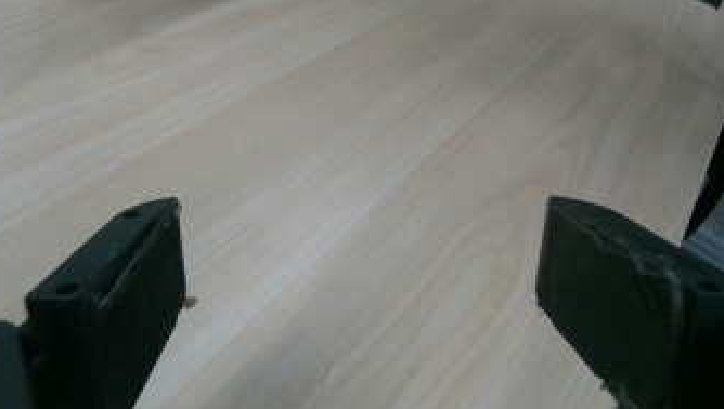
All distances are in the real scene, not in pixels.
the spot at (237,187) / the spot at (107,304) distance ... 0.122 m.
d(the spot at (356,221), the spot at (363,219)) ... 0.003 m.
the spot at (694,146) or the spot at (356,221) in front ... The spot at (356,221).
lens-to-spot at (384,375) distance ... 0.154 m.
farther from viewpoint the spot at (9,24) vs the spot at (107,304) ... The spot at (9,24).
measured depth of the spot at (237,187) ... 0.184 m.
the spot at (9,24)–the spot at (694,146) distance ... 0.367 m.
